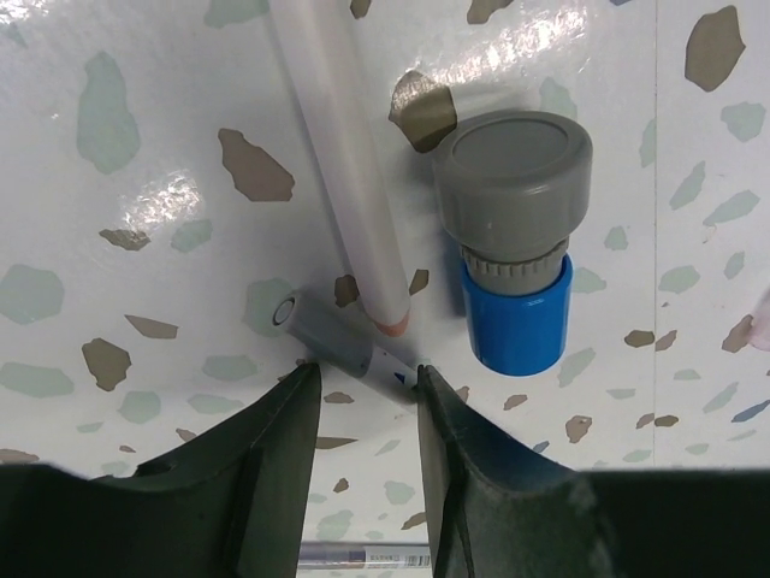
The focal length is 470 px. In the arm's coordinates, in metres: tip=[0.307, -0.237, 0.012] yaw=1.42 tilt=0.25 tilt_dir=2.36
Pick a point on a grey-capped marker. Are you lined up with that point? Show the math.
Grey-capped marker: pixel (327, 340)
Going straight down, the gripper lands at: (366, 370)
Error right in the picture ≈ -0.011 m
Error up in the picture ≈ 0.019 m
Picture right, in the arm's axes = (cos(yaw), sin(yaw)) = (cos(1.42), sin(1.42)) = (0.150, 0.989)
Picture up, in the arm's axes = (-sin(yaw), cos(yaw)) = (-0.989, 0.150)
Move = error right * picture right + error up * picture up = -0.011 * (0.150, 0.989) + 0.019 * (-0.989, 0.150) = (-0.020, -0.008) m
Goal = tip + move = (0.307, -0.237) + (-0.020, -0.008) = (0.287, -0.245) m
Distance to move = sqrt((-0.020)^2 + (-0.008)^2) = 0.022 m
Lined up (within 0.02 m)? 0.022 >= 0.02, so no
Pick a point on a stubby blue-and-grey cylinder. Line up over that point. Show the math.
Stubby blue-and-grey cylinder: pixel (515, 247)
Going straight down, the gripper lands at: (366, 370)
Error right in the picture ≈ 0.030 m
Error up in the picture ≈ 0.057 m
Picture right, in the arm's axes = (cos(yaw), sin(yaw)) = (cos(1.42), sin(1.42)) = (0.150, 0.989)
Picture up, in the arm's axes = (-sin(yaw), cos(yaw)) = (-0.989, 0.150)
Move = error right * picture right + error up * picture up = 0.030 * (0.150, 0.989) + 0.057 * (-0.989, 0.150) = (-0.052, 0.038) m
Goal = tip + move = (0.307, -0.237) + (-0.052, 0.038) = (0.255, -0.199) m
Distance to move = sqrt((-0.052)^2 + 0.038^2) = 0.064 m
Lined up before moving (within 0.02 m)? 0.064 >= 0.02, so no
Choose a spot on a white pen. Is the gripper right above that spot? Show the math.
White pen: pixel (333, 157)
Going straight down, the gripper lands at: (366, 370)
Error right in the picture ≈ -0.006 m
Error up in the picture ≈ 0.068 m
Picture right, in the arm's axes = (cos(yaw), sin(yaw)) = (cos(1.42), sin(1.42)) = (0.150, 0.989)
Picture up, in the arm's axes = (-sin(yaw), cos(yaw)) = (-0.989, 0.150)
Move = error right * picture right + error up * picture up = -0.006 * (0.150, 0.989) + 0.068 * (-0.989, 0.150) = (-0.068, 0.004) m
Goal = tip + move = (0.307, -0.237) + (-0.068, 0.004) = (0.239, -0.233) m
Distance to move = sqrt((-0.068)^2 + 0.004^2) = 0.068 m
Lined up (within 0.02 m)? 0.068 >= 0.02, so no
